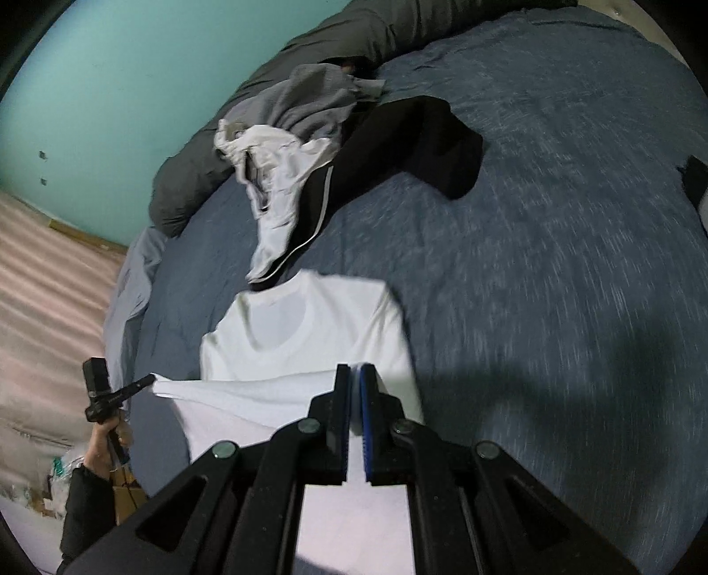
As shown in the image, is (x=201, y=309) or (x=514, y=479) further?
(x=201, y=309)

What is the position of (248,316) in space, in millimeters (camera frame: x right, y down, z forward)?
(-180, 20, 431)

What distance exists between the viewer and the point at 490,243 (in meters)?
0.238

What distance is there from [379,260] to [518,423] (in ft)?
0.730

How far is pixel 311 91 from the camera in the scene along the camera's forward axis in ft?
1.290

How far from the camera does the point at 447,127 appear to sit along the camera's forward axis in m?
0.255

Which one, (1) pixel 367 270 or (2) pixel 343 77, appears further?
(2) pixel 343 77

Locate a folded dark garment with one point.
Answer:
(694,181)

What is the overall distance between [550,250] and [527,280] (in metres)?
0.038

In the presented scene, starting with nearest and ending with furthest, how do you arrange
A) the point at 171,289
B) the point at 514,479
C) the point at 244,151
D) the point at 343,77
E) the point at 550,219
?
1. the point at 514,479
2. the point at 550,219
3. the point at 343,77
4. the point at 244,151
5. the point at 171,289

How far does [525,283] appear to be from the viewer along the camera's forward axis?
0.676ft

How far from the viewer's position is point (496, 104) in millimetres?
267

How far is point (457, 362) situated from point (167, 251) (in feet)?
4.432

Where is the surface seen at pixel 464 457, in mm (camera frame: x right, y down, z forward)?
(30, 43, 64)

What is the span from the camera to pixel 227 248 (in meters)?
0.608

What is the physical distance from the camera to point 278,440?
0.220 feet

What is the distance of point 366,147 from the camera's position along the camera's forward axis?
309 millimetres

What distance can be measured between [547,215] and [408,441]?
248 mm
